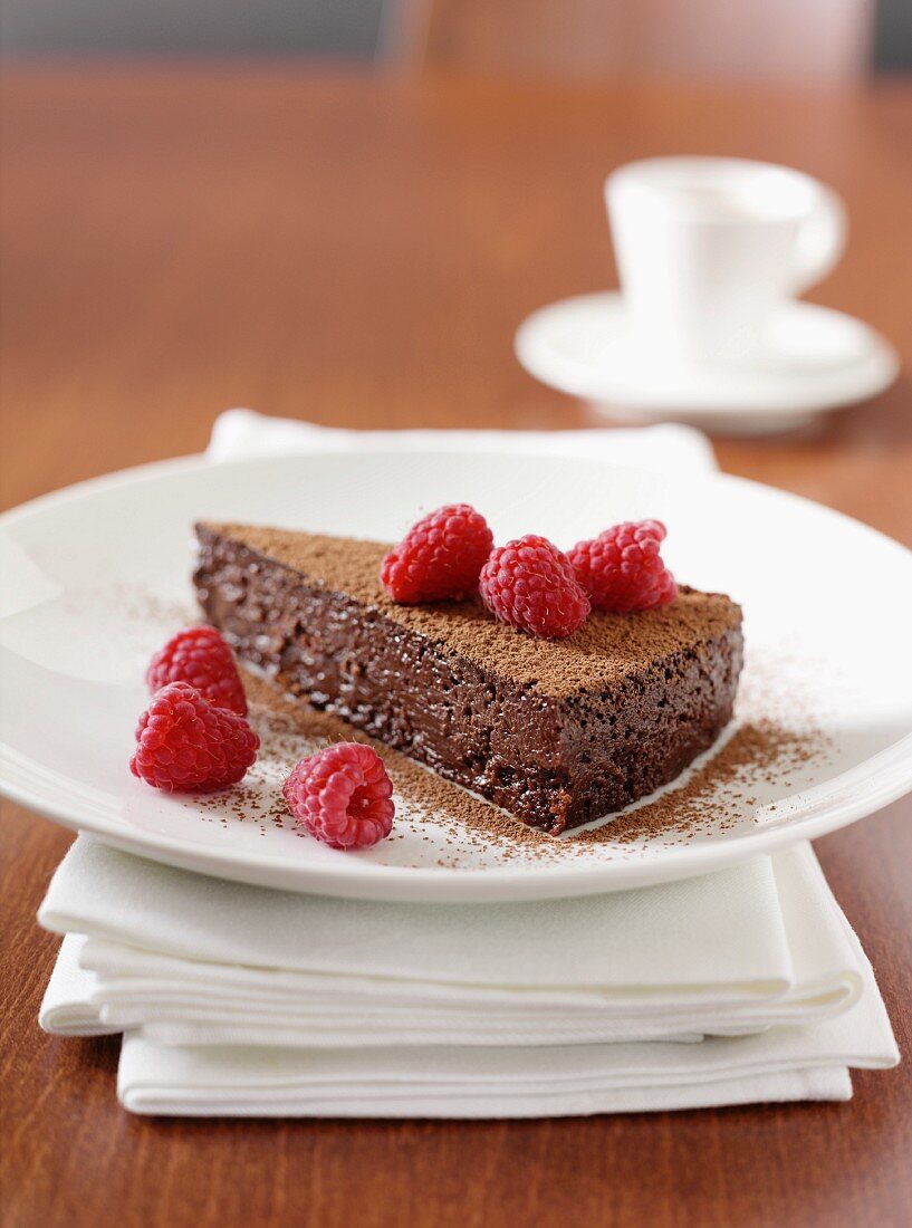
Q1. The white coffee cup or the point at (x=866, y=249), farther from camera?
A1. The point at (x=866, y=249) is further.

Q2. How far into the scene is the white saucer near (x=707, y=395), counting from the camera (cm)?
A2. The white saucer near (x=707, y=395) sits about 70.2cm away.

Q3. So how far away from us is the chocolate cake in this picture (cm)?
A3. It's roughly 49.6cm from the lens.

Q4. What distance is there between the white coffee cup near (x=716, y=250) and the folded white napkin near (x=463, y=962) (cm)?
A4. That's roughly 35.5cm.

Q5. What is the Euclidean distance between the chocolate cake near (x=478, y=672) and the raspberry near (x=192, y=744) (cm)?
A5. About 6.8cm, straight-line.

